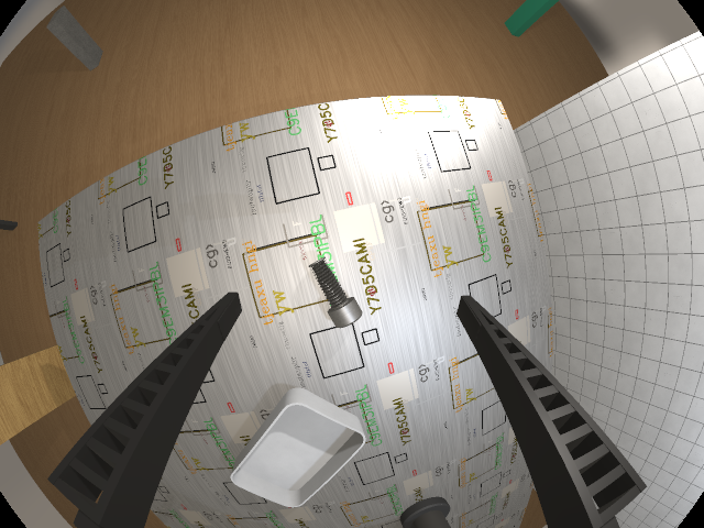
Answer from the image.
In the pointing direction, the distance still to close between the jaws and the tray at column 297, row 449 is 5 centimeters.
In the pointing direction, the distance still to close between the jaws and the bolt is 12 centimeters.
In the pointing direction, the distance still to close between the jaws and point column 476, row 186 is 22 centimeters.
In the pointing direction, the distance still to close between the jaws and point column 264, row 446 is 5 centimeters.
In the pointing direction, the distance still to close between the jaws and point column 292, row 371 is 10 centimeters.
The in-plane displacement between the gripper axis and point column 292, row 371 amounts to 7 centimeters to the left and 16 centimeters down.
